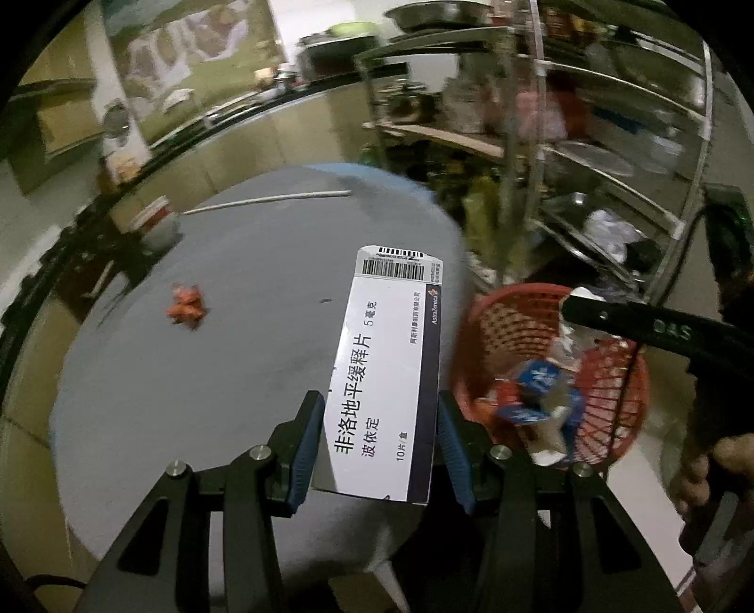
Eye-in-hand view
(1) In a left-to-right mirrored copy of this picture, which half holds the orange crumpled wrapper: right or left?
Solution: Right
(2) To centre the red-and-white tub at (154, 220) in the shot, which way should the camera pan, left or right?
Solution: Left
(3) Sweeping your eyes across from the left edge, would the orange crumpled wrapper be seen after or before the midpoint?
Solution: Before
